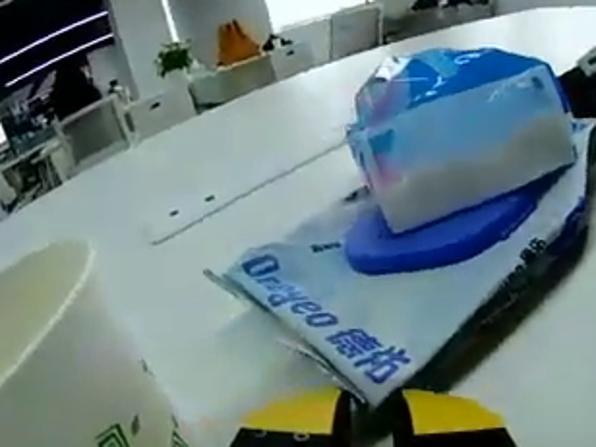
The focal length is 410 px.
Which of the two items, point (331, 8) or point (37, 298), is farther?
point (331, 8)

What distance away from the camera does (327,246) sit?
198 mm

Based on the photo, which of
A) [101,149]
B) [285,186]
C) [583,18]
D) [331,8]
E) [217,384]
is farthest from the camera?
[331,8]

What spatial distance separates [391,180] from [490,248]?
2.02 inches

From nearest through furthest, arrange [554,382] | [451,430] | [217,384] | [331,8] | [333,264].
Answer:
[451,430], [554,382], [217,384], [333,264], [331,8]

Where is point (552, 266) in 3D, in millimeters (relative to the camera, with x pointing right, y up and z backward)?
(107, -20, -150)

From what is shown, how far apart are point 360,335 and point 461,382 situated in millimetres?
38

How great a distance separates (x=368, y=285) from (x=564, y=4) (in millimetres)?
2413

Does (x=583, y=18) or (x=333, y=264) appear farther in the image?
(x=583, y=18)

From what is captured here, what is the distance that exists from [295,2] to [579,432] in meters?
4.588

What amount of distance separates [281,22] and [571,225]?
4823 millimetres

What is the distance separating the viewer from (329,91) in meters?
0.651

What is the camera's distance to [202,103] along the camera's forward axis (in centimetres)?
375.7

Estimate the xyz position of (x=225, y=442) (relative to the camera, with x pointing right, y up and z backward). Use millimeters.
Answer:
(-30, -79, -134)

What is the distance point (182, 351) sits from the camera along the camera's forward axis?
189 mm

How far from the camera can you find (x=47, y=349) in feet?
0.221

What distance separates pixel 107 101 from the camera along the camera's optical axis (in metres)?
2.292

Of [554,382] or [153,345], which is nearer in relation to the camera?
[554,382]

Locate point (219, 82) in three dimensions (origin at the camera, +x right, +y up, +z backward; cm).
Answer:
(-73.1, 122.6, -346.2)

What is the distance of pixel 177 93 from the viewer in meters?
3.140

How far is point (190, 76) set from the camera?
3.574 meters

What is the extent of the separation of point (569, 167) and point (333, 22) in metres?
2.440

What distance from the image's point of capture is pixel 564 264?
0.147m
